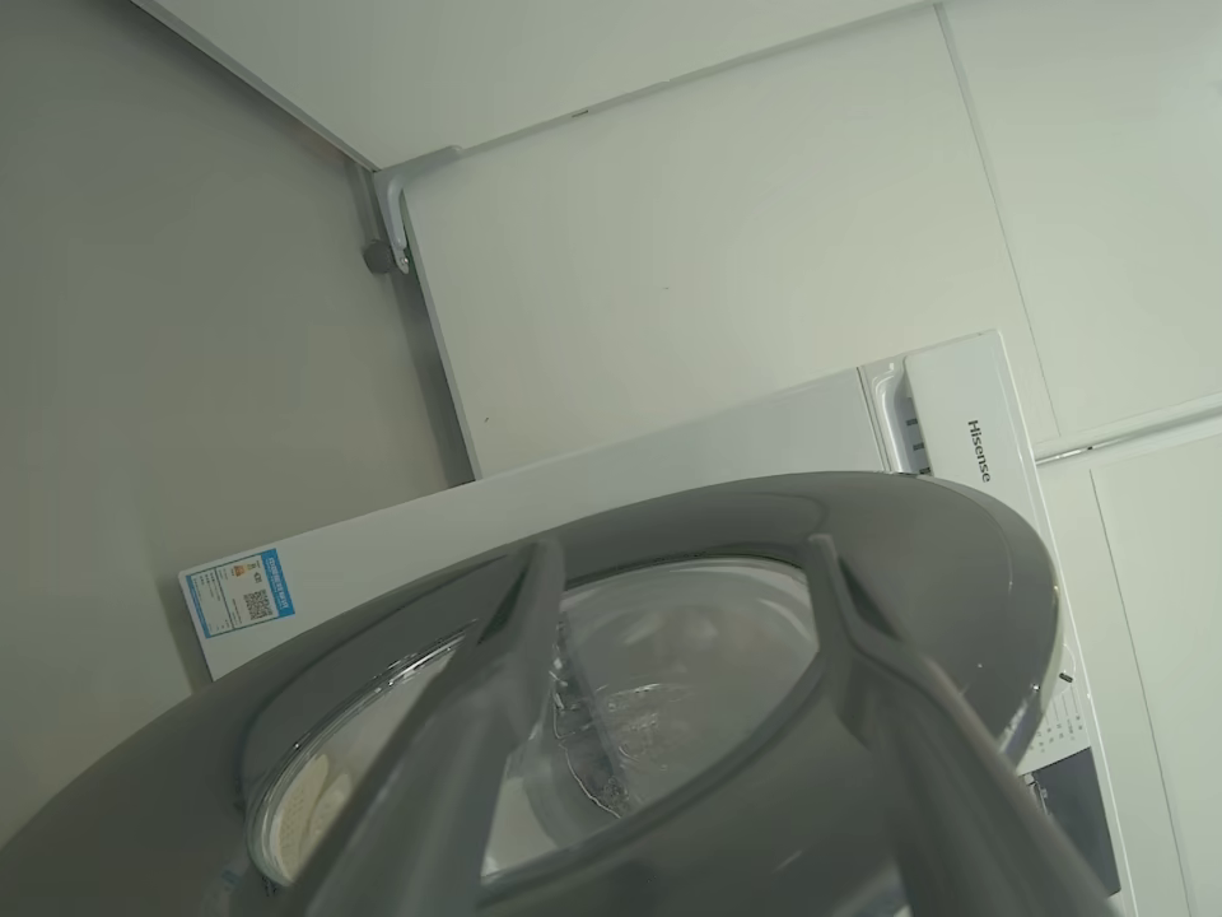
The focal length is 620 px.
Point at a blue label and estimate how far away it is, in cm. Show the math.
Location: (238, 591)
Endpoints: (227, 562), (249, 627)
Apparent span = sqrt((249 - 227)**2 + (627 - 562)**2) = 69 px
Physical span ~ 5.8 cm
Depth = focal length * physical span / apparent span = 620 * 5.8 / 69 = 52.1 cm
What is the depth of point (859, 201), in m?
0.94
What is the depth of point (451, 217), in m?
1.00
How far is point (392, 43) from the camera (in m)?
0.73
